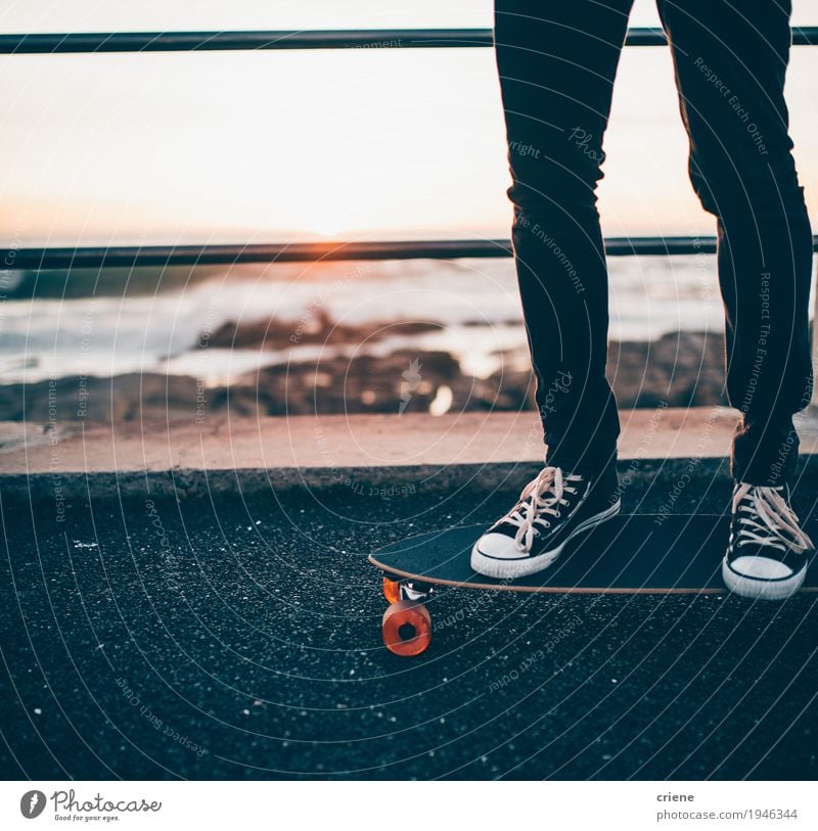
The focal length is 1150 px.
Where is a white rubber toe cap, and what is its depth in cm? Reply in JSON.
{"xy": [761, 568], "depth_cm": 141.5}
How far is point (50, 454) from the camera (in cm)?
196.3
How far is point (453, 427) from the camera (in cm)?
206.6
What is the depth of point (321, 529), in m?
1.80
